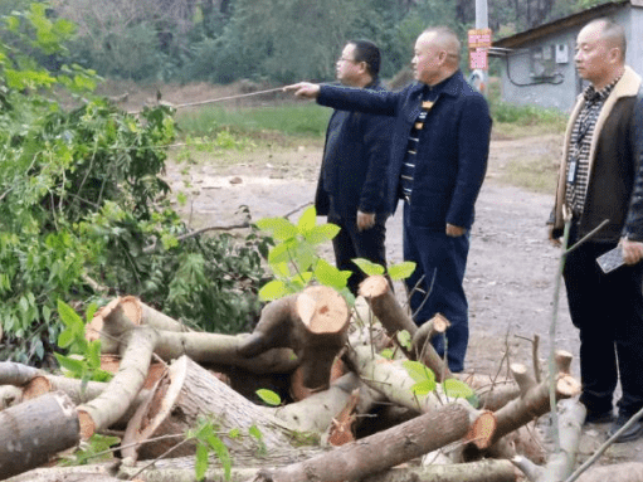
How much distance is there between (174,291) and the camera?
18.1ft

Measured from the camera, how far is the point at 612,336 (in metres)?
5.44

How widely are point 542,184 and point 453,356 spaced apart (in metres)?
10.8

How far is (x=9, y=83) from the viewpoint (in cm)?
645

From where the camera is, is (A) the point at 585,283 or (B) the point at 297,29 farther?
(B) the point at 297,29

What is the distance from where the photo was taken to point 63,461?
10.2 ft

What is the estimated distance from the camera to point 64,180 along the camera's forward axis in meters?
5.74

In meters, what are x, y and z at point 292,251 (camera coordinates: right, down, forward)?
(-0.10, 0.03, 4.09)

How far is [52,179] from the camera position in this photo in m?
5.71

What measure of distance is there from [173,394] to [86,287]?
208 centimetres

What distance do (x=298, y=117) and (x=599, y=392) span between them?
2292 centimetres

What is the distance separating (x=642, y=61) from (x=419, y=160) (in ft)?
73.4

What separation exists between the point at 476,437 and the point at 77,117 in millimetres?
3494

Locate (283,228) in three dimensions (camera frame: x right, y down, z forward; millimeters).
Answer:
(-126, -42, 3938)

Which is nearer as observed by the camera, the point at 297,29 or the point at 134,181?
the point at 134,181

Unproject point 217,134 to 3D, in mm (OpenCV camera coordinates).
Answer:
(-660, -675, 7427)

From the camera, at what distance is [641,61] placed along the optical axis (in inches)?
1055

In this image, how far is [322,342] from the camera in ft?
13.2

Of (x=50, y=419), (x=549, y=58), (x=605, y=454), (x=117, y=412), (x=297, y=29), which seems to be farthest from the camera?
(x=297, y=29)

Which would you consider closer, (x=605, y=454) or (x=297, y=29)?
(x=605, y=454)

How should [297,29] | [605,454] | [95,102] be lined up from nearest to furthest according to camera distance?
[605,454]
[95,102]
[297,29]

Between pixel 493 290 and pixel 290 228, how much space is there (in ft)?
17.4

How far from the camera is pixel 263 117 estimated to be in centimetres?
2839
